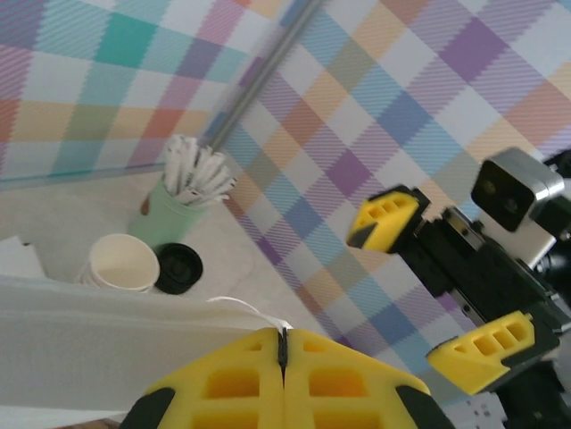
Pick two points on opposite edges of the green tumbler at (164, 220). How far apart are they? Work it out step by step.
Physical size ~ 9.6 cm
Endpoints: (143, 205), (185, 234)
Apparent size = sqrt((185 - 143)**2 + (234 - 205)**2) = 51 px
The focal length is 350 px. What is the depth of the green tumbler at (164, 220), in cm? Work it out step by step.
Distance = focal length * physical size / apparent size = 350 * 9.6 / 51 = 65.9 cm
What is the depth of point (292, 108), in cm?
89.4
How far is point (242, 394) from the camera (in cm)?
7.1
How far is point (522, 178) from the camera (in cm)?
21.0
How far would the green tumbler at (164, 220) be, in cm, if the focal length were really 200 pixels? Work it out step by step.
Distance = focal length * physical size / apparent size = 200 * 9.6 / 51 = 37.6 cm
